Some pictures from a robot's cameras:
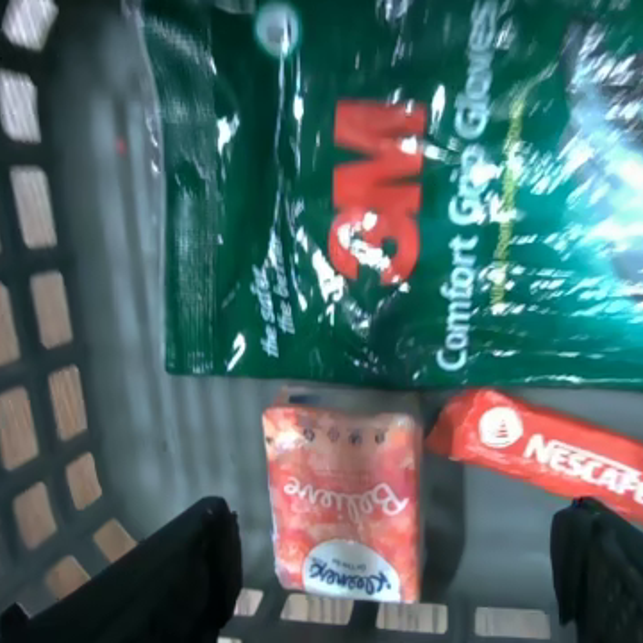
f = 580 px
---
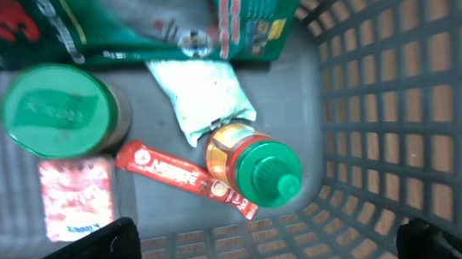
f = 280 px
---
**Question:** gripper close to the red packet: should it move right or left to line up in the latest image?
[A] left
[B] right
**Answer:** [A] left

